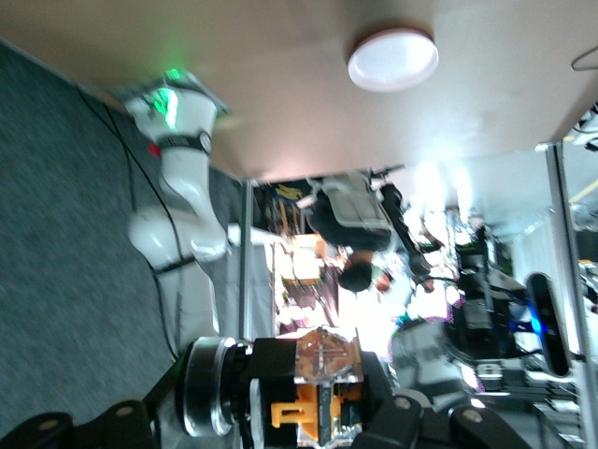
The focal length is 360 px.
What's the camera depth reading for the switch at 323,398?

11.6 centimetres

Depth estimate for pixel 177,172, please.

80.7 centimetres

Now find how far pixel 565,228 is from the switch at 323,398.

136.6 centimetres

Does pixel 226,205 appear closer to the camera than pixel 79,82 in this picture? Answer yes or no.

no

